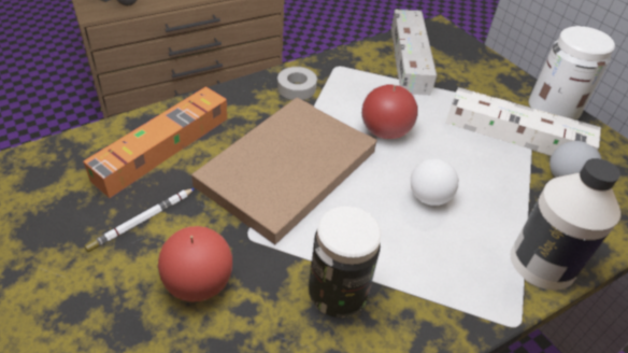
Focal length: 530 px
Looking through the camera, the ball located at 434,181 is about 0.639 metres away.
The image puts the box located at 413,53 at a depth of 0.841 metres.
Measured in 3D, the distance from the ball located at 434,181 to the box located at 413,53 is 0.283 metres.
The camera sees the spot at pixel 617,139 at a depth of 0.793 metres.
